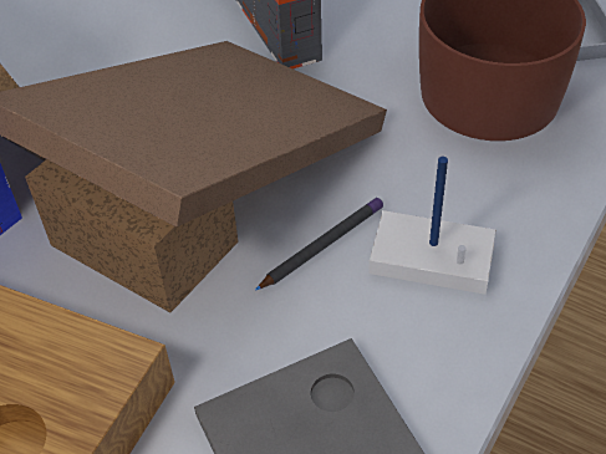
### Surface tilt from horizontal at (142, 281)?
approximately 90°

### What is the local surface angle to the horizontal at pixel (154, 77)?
approximately 24°

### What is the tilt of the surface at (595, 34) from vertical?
approximately 90°

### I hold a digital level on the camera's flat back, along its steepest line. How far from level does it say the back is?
approximately 41°

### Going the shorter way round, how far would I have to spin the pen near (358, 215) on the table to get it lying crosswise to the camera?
approximately 42°

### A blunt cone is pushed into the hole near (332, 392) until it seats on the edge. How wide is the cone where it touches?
approximately 1 inch

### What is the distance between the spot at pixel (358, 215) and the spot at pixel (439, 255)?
approximately 2 inches

